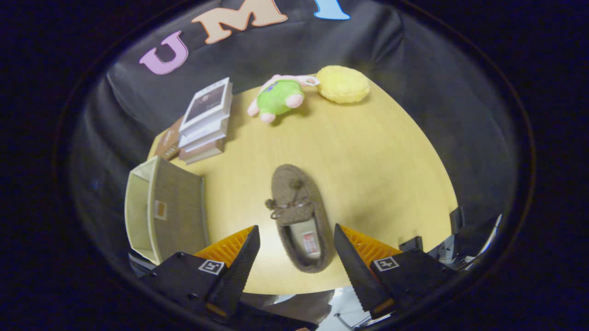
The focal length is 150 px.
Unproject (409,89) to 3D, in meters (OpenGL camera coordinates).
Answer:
(0.717, 0.603, -0.622)

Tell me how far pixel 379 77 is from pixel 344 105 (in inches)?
22.10

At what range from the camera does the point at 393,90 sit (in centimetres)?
71.1

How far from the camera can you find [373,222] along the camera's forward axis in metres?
0.264

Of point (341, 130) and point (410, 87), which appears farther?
point (410, 87)

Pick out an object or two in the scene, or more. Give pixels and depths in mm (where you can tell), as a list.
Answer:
- storage box (163, 211)
- plush toy (279, 99): 350 mm
- yellow cushion (343, 83): 341 mm

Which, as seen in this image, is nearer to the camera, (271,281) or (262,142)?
(271,281)

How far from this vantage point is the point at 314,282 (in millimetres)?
235

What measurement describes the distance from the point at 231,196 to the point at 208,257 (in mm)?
288

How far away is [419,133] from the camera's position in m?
0.330

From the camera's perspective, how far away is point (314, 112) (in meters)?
0.424

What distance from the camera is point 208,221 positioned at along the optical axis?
32.0 cm

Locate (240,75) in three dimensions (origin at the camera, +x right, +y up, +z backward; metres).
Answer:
(-0.295, 0.561, -0.576)

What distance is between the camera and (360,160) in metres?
0.330

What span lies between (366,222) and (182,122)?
0.609m

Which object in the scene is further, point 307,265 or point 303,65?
point 303,65

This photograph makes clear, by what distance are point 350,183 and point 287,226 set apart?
16.8 cm

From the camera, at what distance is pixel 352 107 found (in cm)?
40.8
